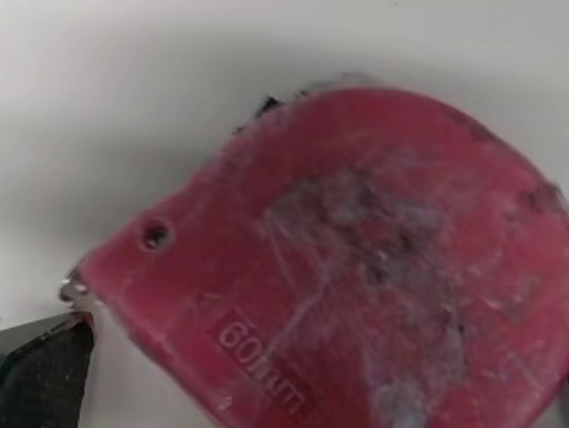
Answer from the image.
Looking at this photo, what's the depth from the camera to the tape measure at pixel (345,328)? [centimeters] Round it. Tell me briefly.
8 centimetres from the camera.
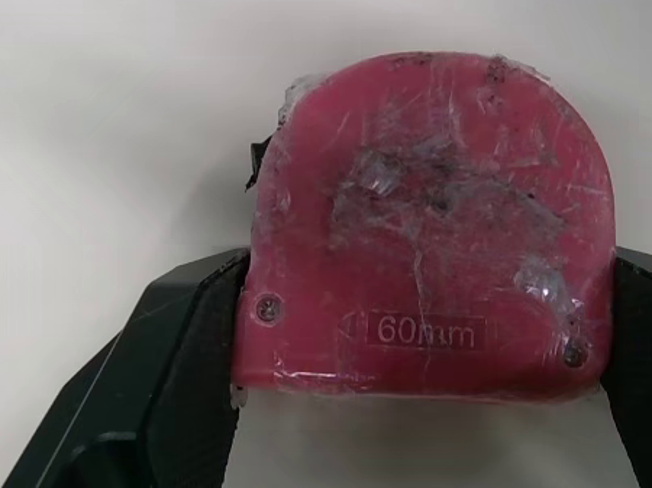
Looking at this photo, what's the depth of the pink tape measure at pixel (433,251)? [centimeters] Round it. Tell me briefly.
8 centimetres from the camera.
